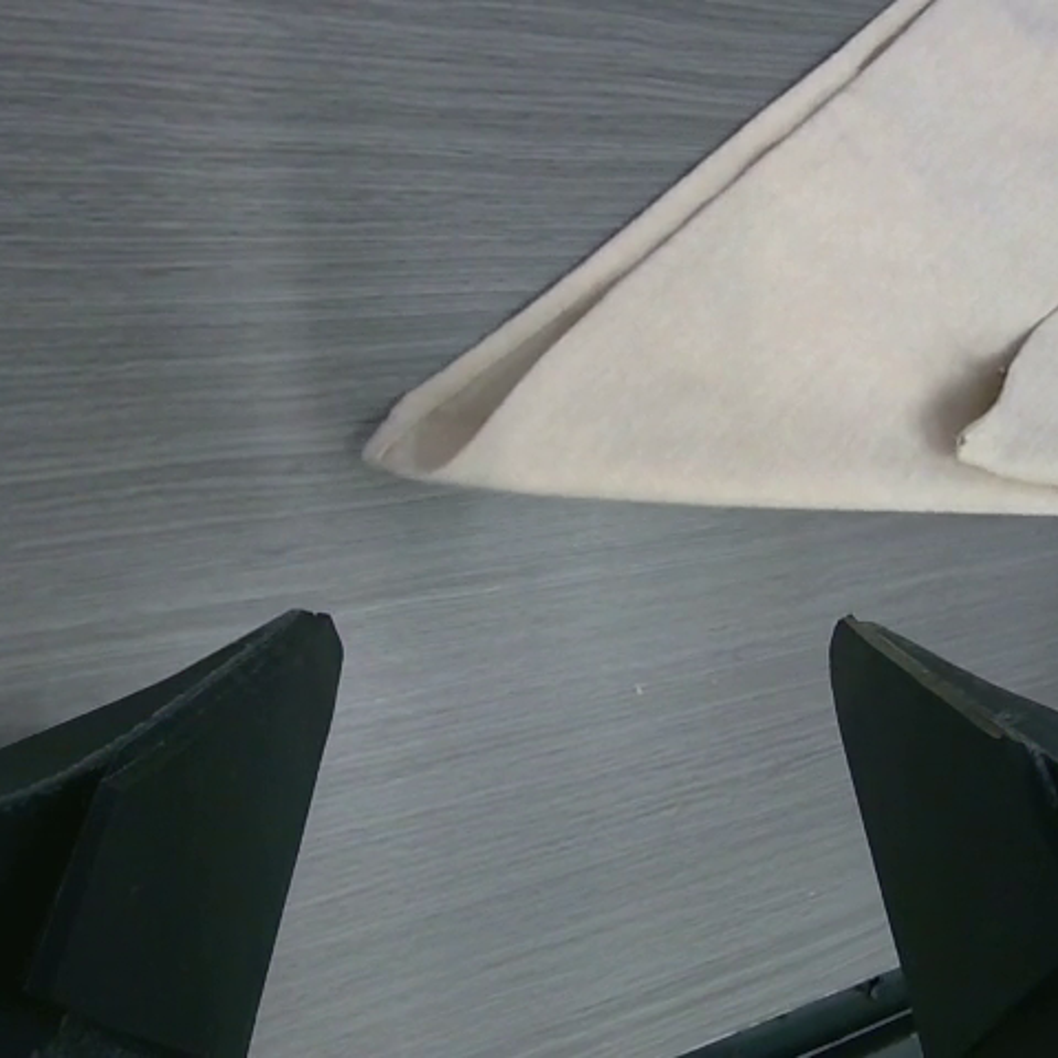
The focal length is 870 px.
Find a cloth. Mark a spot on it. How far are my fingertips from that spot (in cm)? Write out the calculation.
Where the fingertips would meet: at (582, 640), depth ≈ 14.9 cm
Cloth: at (975, 276), depth ≈ 38.6 cm
Ahead = object depth − fingertip depth = 38.6 − 14.9 = 23.7 cm
Right of the fingertips ≈ 17.1 cm
Down from the fingertips ≈ -13.4 cm
Total distance = √(ahead² + right² + down²) = √(23.7² + 17.1² + (-13.4)²) = 32.2 cm
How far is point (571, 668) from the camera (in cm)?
33.3
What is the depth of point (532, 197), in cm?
29.9
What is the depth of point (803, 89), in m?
0.335
